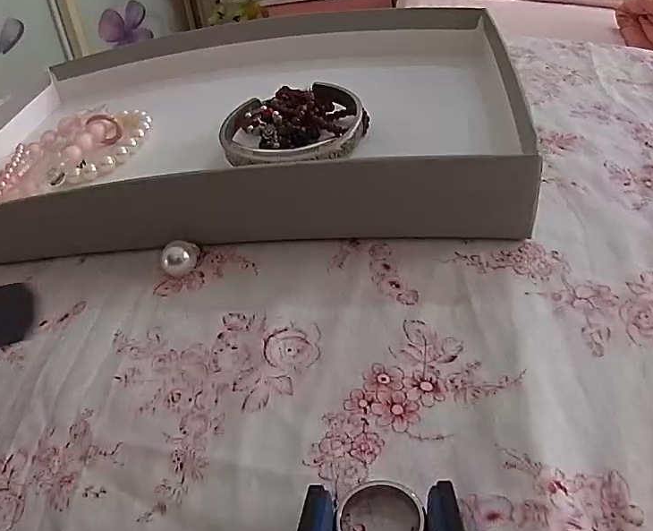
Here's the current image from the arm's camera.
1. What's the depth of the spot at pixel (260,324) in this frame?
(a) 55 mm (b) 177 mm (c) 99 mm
b
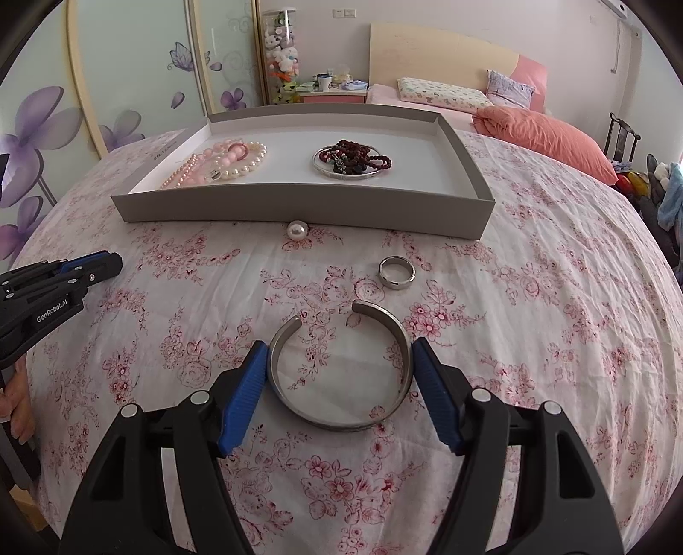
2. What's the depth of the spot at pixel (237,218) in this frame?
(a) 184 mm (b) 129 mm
a
